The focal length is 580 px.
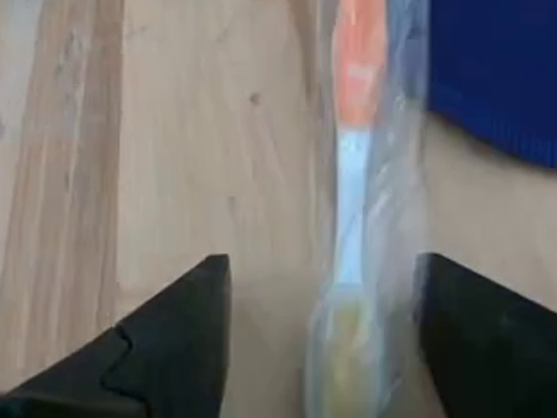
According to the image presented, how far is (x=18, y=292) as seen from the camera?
0.376 ft

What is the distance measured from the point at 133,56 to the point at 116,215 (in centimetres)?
4.0

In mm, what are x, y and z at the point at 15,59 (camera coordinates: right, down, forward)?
(-64, -36, 136)

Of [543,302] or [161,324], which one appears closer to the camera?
[161,324]

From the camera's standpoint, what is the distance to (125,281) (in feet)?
0.371

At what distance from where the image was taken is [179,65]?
0.131m

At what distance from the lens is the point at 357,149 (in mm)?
116

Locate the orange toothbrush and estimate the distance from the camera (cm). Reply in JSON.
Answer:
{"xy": [365, 138], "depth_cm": 11.6}

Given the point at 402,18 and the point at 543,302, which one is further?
the point at 402,18

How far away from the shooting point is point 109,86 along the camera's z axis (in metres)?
0.130

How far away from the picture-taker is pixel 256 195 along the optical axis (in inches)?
4.61

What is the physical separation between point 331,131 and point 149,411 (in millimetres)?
76

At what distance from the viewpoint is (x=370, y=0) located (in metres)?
0.125

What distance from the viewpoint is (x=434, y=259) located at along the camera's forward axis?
0.340ft

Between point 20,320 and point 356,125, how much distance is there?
0.077m

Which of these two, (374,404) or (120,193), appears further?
(120,193)

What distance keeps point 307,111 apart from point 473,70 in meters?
0.036

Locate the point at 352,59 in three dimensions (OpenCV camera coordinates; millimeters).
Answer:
(16, -32, 122)
